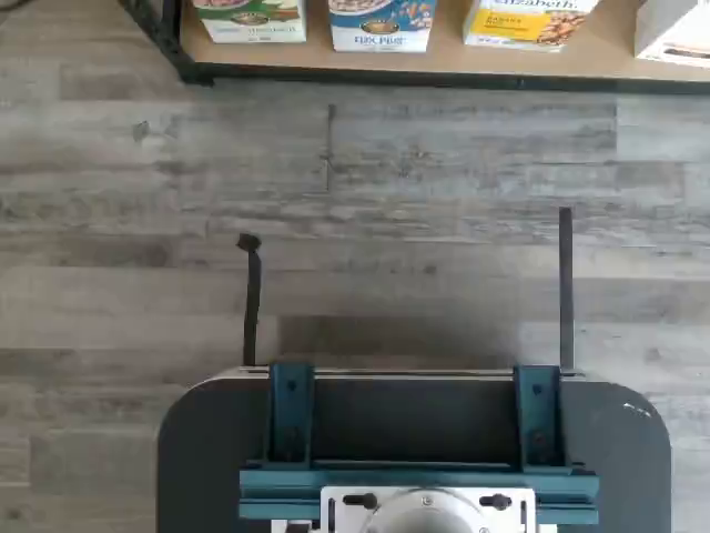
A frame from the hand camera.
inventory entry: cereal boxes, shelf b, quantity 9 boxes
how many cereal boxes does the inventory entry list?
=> 9 boxes
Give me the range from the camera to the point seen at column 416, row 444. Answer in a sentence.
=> The depth of the point seen at column 416, row 444 is 65.7 cm.
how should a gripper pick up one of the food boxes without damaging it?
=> grip the sides gently, don't crush it
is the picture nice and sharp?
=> not really, it's a bit soft
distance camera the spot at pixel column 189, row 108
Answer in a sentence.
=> Looking through the camera, the spot at pixel column 189, row 108 is about 99.7 cm away.
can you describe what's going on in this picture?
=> it's a view looking down at a grey wood-look floor, with a row of boxed food on a black-framed shelf along the top. at the bottom there's a dark rounded platform with teal brackets and a silver plate on it. two dark strips run along the floor in front of the platform.
